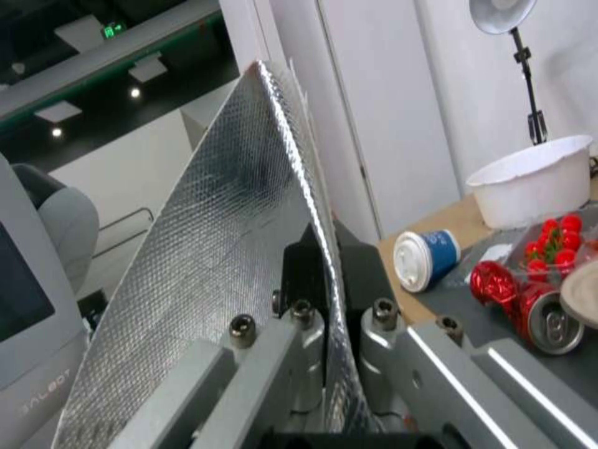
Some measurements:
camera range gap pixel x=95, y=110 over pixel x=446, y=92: 373 cm
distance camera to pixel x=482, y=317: 42 cm
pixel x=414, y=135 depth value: 131 cm
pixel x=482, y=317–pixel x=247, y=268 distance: 39 cm
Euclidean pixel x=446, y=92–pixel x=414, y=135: 18 cm
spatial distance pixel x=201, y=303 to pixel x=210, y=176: 5 cm
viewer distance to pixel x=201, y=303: 17 cm
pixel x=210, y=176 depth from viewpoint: 16 cm
